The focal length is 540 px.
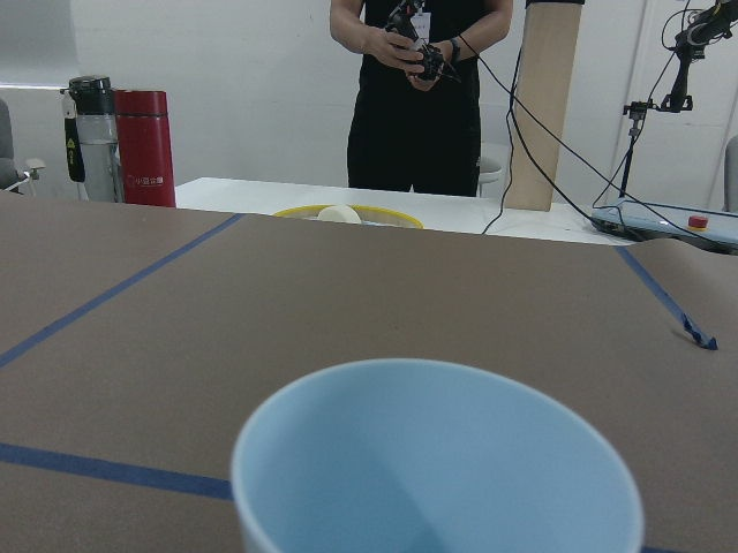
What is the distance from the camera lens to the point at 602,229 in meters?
0.983

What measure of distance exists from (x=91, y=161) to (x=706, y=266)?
0.757 meters

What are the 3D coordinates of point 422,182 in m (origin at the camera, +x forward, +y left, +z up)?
(1.578, -0.158, 0.284)

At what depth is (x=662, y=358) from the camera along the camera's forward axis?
32.9cm

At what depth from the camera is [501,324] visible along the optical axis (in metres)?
0.367

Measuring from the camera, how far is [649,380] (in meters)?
0.304

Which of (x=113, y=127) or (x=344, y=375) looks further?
(x=113, y=127)

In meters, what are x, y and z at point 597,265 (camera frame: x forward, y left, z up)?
(0.486, -0.208, 0.012)

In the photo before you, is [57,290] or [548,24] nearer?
[57,290]

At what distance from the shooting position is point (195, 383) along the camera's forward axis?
0.285 meters

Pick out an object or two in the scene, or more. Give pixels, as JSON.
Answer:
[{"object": "cup", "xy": [439, 460]}]

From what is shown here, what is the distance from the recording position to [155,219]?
57.5cm

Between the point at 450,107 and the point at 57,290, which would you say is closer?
the point at 57,290

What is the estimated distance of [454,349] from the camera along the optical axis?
33.2cm

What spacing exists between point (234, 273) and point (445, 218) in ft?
2.169

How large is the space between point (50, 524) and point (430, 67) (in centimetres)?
128.7

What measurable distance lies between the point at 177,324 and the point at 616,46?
2.385 metres

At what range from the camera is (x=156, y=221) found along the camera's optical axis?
1.871ft
